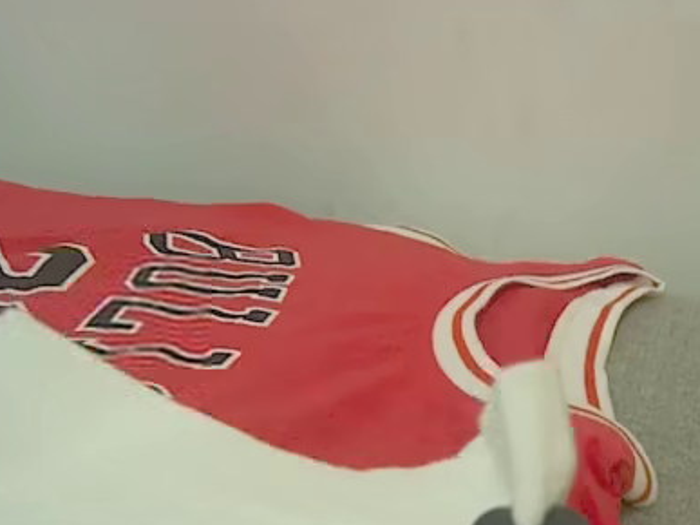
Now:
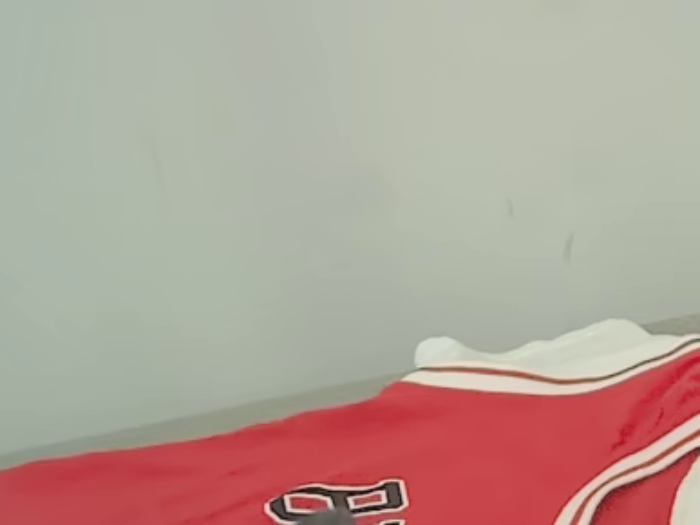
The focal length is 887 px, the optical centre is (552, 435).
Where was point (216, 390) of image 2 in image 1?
[38, 143]
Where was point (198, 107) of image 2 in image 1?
out of view
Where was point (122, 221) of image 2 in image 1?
out of view
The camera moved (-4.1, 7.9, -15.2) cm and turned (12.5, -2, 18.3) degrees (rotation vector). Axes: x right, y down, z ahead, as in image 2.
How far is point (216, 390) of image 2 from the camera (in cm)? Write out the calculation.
Match in image 1: (38, 143)
Lens distortion: small
Corrected for the turn = (38, 143) rotated by (-12.5, 2, -18.3) degrees = (59, 507)
Shift in x = 59 - 216 = -157 px
Pixels from centre = 59 - 552 = -493 px
Depth = (focal length * move right - pixels from centre * move ahead) / shift = (887 * (-4.1) - (-493) * (-15.2)) / (-157) = (-3636.7 - 7493.6) / (-157) = -11130.3 / (-157) = 70.9 cm
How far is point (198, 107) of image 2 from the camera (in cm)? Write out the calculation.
Match in image 1: out of view, so can't triangulate
Depth ≈ 58.0 cm
